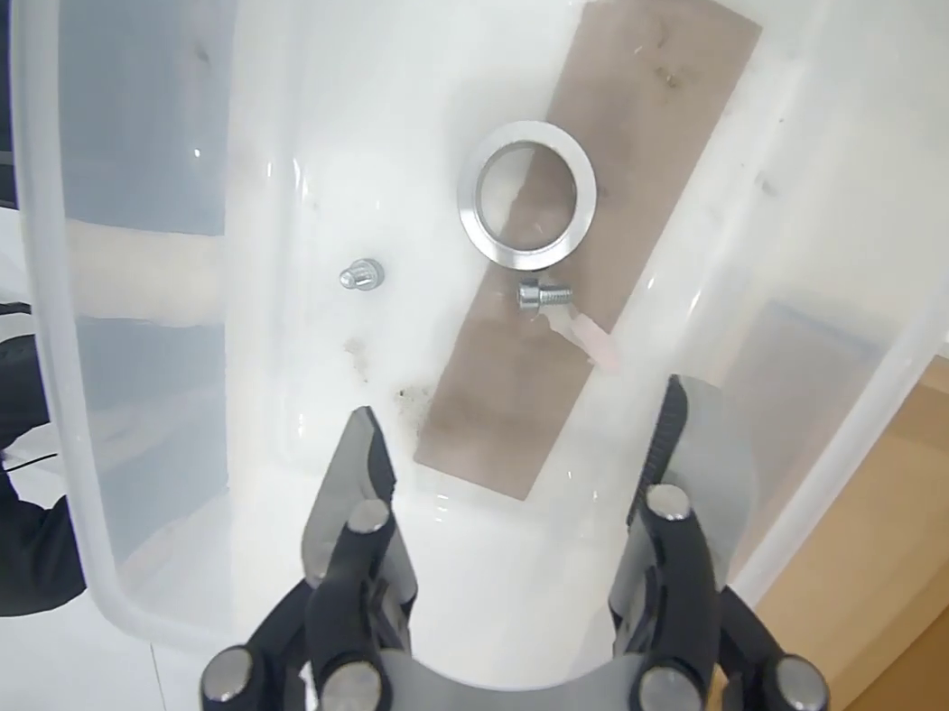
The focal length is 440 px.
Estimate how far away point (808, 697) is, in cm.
6.7
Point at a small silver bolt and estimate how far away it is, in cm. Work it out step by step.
Position in the image: (365, 274)
Edge pixels: (339, 274), (384, 274)
Span in the image = 384 - 339 = 45 px
Physical span ≈ 1.8 cm
Depth = focal length * physical span / span in the image = 440 * 1.8 / 45 = 17.6 cm
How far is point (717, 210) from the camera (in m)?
0.168
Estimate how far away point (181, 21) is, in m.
0.139
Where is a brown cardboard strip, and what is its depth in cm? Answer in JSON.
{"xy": [657, 59], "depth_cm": 14.7}
